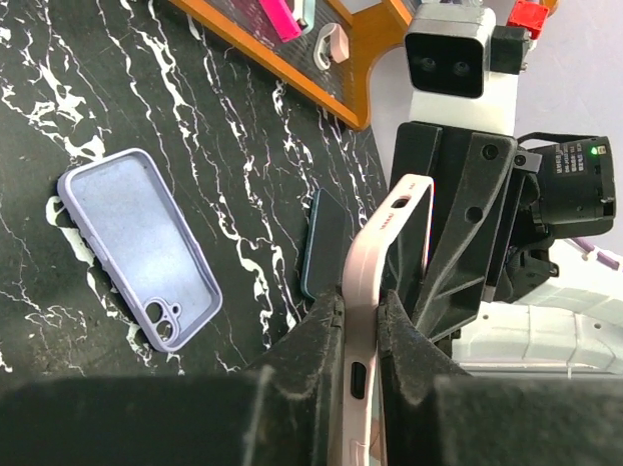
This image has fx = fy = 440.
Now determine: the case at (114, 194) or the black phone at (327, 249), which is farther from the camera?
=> The black phone is deeper.
